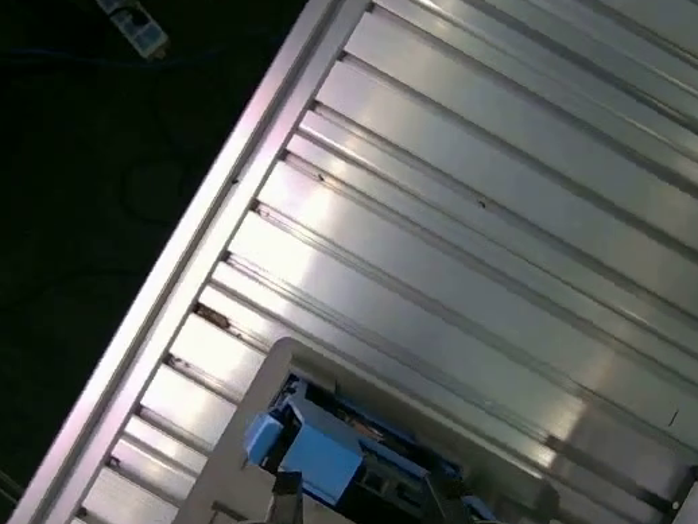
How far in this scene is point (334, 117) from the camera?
377 millimetres

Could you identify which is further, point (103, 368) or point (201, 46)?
point (201, 46)

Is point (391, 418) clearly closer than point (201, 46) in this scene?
Yes

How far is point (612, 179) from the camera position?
375 millimetres

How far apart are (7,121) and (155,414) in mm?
1135

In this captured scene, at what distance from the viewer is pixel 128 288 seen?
1.19m

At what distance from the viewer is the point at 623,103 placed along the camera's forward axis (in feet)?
1.24

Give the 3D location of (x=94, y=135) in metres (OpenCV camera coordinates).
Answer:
(-0.575, -0.287, 1.201)

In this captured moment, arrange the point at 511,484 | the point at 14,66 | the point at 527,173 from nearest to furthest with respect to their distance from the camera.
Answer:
the point at 511,484 → the point at 527,173 → the point at 14,66

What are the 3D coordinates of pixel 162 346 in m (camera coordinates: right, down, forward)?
(-0.127, 0.058, 0.355)

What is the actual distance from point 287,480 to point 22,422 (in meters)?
1.27

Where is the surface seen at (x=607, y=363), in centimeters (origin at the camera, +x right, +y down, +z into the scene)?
(17.6, 6.9, 36.4)

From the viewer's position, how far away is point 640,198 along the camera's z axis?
374mm

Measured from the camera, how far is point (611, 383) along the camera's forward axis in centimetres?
36.3

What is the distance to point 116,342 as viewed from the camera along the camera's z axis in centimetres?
35.4

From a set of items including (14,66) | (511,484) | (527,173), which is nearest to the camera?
(511,484)

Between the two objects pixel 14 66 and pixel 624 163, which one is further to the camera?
pixel 14 66

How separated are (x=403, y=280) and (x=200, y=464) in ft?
0.61

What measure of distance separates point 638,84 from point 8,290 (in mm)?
1267

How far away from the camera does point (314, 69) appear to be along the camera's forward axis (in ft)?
1.23

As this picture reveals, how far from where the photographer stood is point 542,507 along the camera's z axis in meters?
0.35

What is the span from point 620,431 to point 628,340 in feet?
0.20

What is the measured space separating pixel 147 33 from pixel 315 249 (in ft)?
3.54
